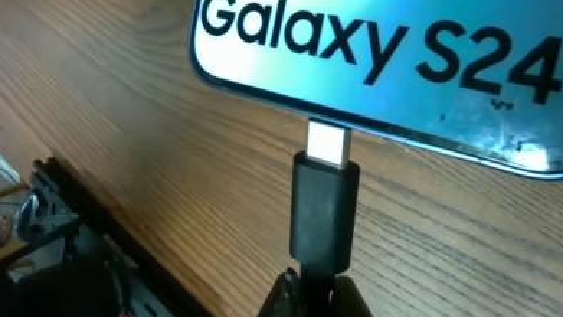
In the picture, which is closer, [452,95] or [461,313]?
[452,95]

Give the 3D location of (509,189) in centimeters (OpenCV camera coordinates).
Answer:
(11.8, 1.6, 23.2)

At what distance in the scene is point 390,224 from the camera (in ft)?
0.912

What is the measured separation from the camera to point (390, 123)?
0.235ft

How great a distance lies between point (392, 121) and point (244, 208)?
0.933ft

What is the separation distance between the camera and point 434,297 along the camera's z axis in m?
0.269

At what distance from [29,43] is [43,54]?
29 mm

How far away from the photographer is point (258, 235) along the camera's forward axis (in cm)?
34.5

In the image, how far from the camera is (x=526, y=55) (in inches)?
2.37

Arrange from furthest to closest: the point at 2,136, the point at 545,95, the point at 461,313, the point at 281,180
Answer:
the point at 2,136, the point at 281,180, the point at 461,313, the point at 545,95

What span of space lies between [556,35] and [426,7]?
1.9 centimetres

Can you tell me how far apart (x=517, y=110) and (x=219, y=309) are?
357mm

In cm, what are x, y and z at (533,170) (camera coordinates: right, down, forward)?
(3.5, 0.2, 6.1)

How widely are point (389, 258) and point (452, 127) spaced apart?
23.0 cm

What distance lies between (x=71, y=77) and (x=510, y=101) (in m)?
0.464

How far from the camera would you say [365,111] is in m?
0.074

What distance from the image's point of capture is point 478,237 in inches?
9.72

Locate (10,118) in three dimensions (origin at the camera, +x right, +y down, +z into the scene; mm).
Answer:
(-299, -45, 546)

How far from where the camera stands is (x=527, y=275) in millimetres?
235

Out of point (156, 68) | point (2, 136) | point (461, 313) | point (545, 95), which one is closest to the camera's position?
point (545, 95)

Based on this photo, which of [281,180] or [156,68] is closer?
[281,180]

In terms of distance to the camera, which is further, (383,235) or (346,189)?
(383,235)

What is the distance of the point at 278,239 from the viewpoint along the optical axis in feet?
1.097
